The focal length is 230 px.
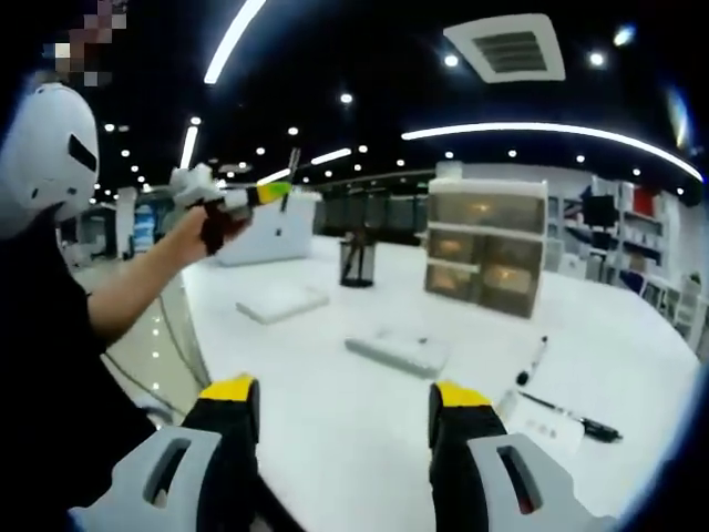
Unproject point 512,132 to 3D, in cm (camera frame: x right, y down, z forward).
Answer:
(304.3, -262.7, 294.9)

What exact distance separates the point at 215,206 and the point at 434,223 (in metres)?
0.380

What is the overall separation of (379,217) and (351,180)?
3.854 feet

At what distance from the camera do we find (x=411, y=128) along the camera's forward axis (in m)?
3.586

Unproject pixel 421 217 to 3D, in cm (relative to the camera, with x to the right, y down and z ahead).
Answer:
(168.5, -129.5, 509.0)

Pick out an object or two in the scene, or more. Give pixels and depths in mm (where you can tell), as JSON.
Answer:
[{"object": "pen cup", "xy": [357, 257], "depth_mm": 498}, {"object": "black pen", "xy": [565, 415]}, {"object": "white desk", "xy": [332, 388], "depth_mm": 194}, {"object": "marker", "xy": [536, 360], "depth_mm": 203}]

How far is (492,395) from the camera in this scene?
167 mm

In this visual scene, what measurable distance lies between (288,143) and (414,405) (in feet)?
17.262

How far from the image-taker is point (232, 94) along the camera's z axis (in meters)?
2.336

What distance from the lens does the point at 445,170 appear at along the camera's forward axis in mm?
4792

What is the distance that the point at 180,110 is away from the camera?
7.407 ft

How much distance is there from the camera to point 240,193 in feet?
0.996

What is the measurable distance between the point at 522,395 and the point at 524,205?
0.285 metres

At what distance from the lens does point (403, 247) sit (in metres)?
1.317

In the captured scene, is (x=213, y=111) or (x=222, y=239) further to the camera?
(x=213, y=111)

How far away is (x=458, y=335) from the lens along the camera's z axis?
289mm

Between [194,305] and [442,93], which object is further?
[442,93]

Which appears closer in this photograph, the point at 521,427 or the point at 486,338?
the point at 521,427
